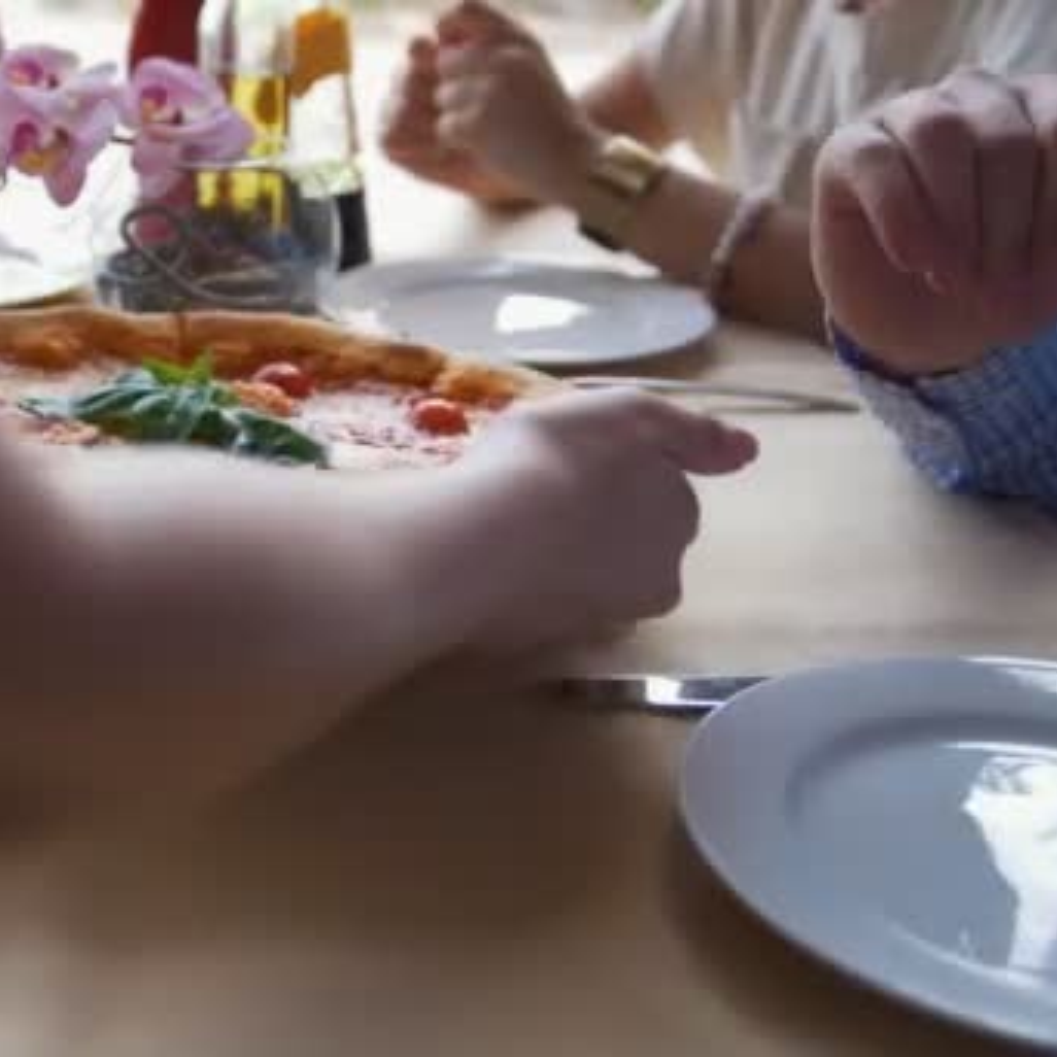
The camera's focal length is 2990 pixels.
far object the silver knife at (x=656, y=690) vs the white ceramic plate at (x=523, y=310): white ceramic plate
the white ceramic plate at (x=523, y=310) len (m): 0.22
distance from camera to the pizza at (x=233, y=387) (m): 1.47
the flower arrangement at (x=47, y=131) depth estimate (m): 1.60
